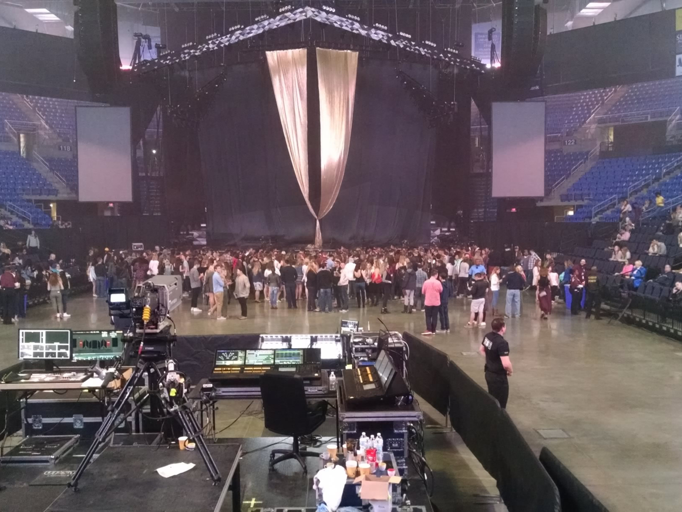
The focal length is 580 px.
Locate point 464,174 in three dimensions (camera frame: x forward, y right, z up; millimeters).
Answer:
(21503, 4551, 2981)

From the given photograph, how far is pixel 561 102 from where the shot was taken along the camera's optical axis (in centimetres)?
2779

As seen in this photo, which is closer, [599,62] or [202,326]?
[202,326]

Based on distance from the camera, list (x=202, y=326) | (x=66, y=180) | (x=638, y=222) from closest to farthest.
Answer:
1. (x=202, y=326)
2. (x=638, y=222)
3. (x=66, y=180)

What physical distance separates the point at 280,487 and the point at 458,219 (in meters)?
18.2

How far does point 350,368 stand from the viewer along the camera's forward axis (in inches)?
234

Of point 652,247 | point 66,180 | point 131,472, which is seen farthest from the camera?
point 66,180

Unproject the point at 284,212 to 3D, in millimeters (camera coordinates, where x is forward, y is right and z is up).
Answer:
(22320, -2159, 1649)

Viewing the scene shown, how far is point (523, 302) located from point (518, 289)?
3512 mm

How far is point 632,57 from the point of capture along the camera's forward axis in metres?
21.5

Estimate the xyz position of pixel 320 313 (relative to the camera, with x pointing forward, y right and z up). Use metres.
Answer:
(13.22, -0.47, -1.30)

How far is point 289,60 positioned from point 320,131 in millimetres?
2460

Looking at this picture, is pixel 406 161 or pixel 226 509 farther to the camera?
pixel 406 161

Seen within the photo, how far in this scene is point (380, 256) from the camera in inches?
626

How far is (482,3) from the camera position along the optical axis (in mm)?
22804

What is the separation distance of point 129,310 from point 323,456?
2.03 meters

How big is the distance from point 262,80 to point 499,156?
28.9 feet

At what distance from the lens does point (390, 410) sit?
4935 millimetres

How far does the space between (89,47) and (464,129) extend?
42.7ft

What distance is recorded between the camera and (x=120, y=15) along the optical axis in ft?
89.4

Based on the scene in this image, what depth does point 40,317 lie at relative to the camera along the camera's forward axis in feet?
44.0

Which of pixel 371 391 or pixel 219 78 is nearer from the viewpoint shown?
pixel 371 391

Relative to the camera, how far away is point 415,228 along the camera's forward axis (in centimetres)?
2242
